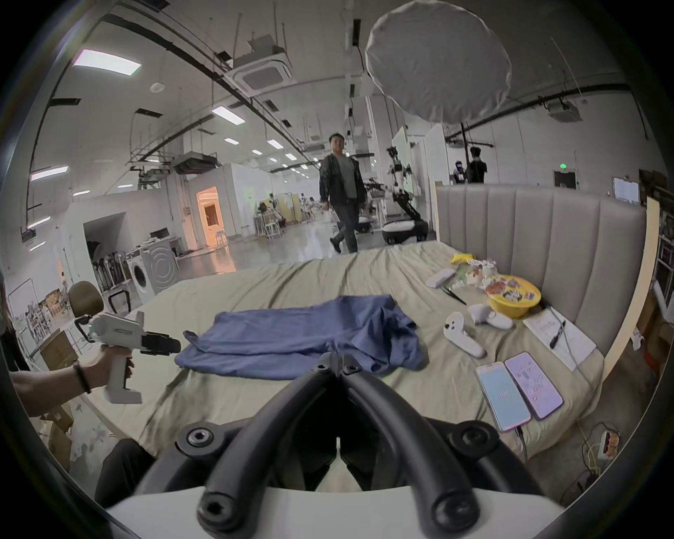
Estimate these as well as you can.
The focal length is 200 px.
real distance the spot at pixel (242, 194) to the spot at pixel (254, 404): 7.766 metres
line length the spot at pixel (198, 331) to the spot at pixel (312, 247): 3.418 metres
measured distance the spot at pixel (386, 398) to the spot at pixel (467, 403): 0.332 metres
depth reading for the spot at pixel (242, 194): 6.584 metres
